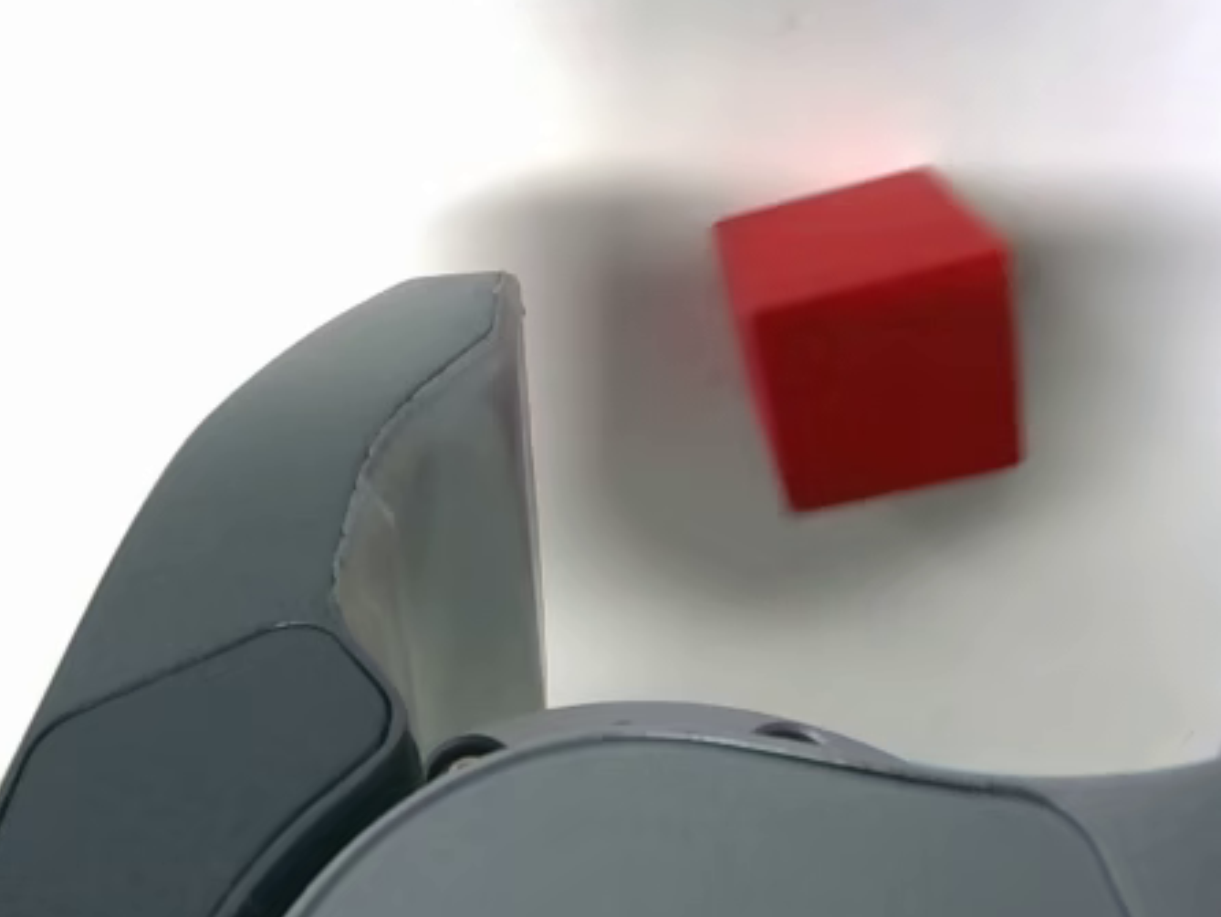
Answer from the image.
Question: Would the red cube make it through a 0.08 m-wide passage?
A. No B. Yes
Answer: B

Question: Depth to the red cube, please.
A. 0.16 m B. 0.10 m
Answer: A

